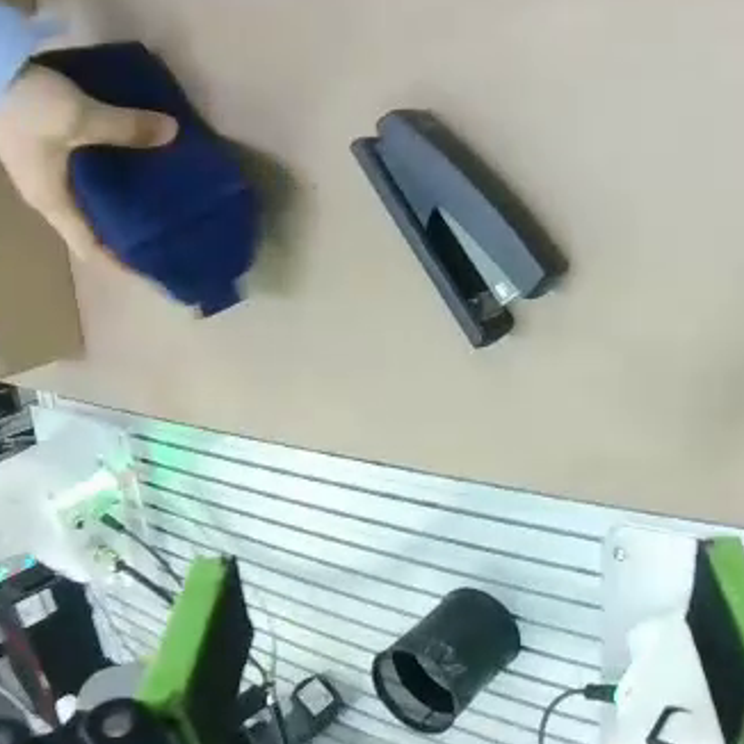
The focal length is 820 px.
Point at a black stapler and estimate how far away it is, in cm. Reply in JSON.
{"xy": [475, 243], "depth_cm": 37.3}
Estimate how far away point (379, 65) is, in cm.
40.8
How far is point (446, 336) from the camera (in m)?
0.432
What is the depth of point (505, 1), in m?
0.359
